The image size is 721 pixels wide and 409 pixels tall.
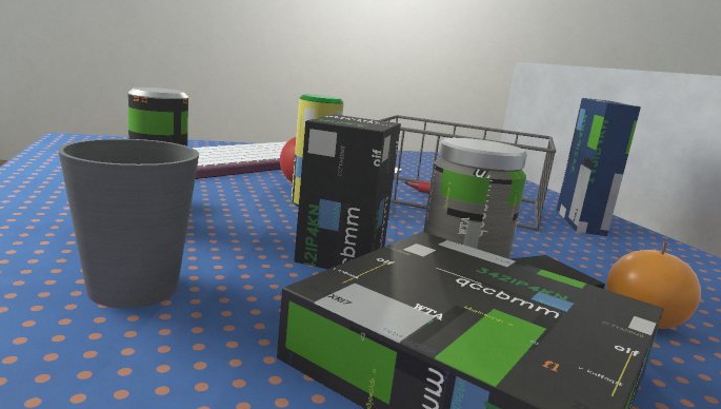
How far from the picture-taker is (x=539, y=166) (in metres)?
1.09

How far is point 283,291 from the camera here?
30.2 cm

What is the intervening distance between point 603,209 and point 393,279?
42.9 cm

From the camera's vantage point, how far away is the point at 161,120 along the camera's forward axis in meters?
0.46

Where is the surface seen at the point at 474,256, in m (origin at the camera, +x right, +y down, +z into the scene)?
(0.085, 0.039, 0.390)

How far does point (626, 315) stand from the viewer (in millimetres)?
320

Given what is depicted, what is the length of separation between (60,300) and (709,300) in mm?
551

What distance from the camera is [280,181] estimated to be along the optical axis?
2.439 feet

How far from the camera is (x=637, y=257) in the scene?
0.41 m

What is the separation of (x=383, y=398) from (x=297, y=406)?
0.05 meters

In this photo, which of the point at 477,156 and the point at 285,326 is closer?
the point at 285,326

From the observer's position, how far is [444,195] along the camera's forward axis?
1.383 feet

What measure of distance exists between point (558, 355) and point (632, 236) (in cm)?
47.9

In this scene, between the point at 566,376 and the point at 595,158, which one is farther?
the point at 595,158

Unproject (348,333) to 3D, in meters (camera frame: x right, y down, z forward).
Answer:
(-0.006, 0.069, 0.277)

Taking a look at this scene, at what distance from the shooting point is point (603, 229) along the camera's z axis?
0.66 metres

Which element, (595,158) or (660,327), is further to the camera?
(595,158)
